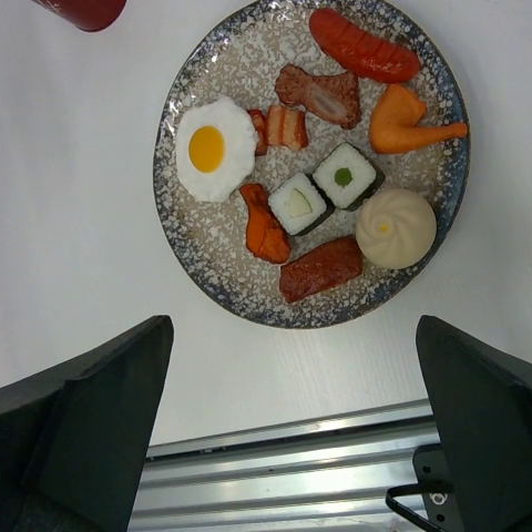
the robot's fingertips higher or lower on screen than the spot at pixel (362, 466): higher
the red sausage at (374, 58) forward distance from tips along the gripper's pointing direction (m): 0.238
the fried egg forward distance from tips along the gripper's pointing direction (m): 0.241
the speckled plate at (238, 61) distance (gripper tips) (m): 0.309
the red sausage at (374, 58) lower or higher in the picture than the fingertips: higher
